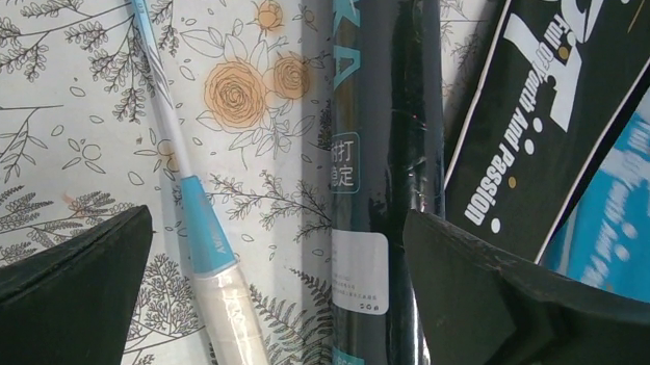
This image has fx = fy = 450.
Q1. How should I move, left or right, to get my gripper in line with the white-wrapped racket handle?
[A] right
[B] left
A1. [B] left

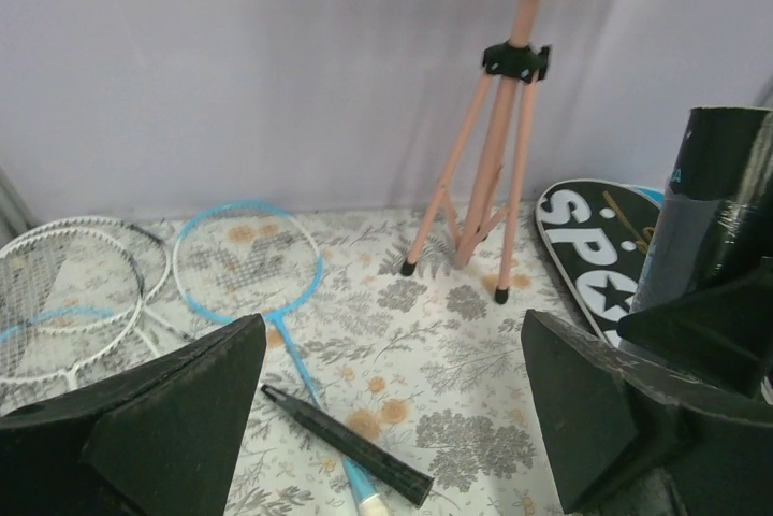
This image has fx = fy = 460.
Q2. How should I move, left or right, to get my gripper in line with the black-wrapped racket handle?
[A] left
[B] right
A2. [B] right

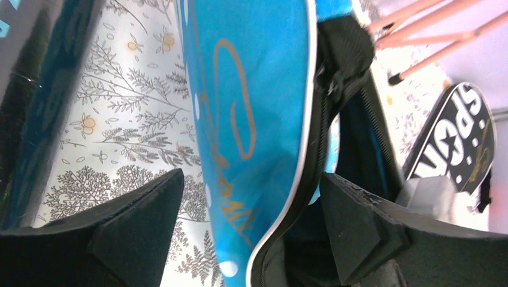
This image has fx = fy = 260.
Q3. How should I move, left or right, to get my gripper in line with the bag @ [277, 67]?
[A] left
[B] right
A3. [B] right

